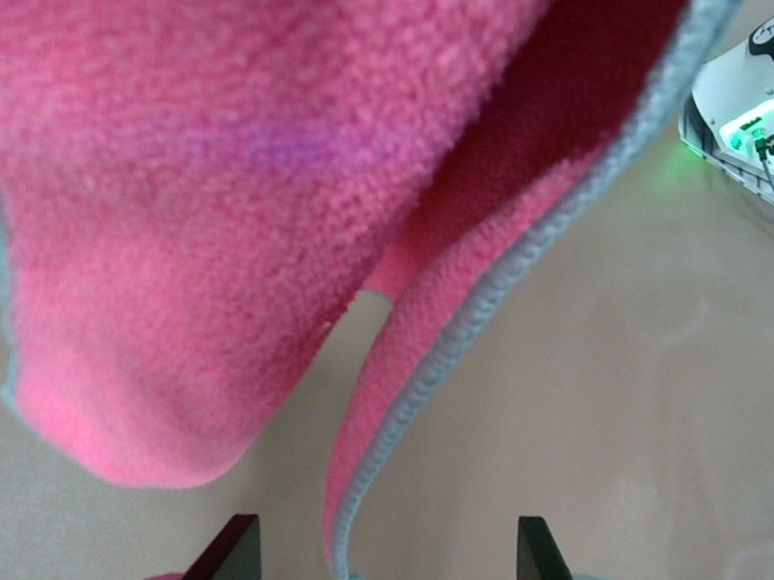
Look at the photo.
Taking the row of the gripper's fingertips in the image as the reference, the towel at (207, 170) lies above it.
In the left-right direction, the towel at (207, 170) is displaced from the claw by 2.5 cm left.
